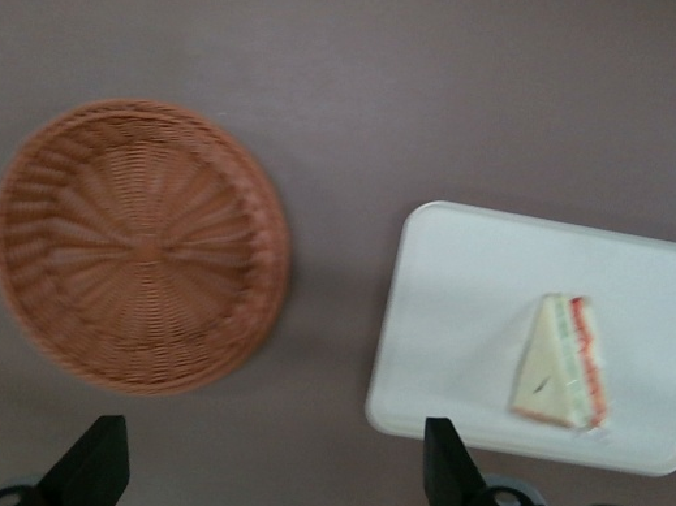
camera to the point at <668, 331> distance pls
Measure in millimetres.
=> The camera is 573 mm from the point at <668, 331>.
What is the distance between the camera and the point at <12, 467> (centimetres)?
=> The camera is 57.0 cm from the point at <12, 467>.
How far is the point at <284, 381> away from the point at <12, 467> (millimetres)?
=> They're about 340 mm apart.
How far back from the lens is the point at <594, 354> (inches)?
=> Around 20.5 in.
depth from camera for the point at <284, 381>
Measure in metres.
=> I'd estimate 0.566 m.
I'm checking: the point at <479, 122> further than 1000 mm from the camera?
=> nope
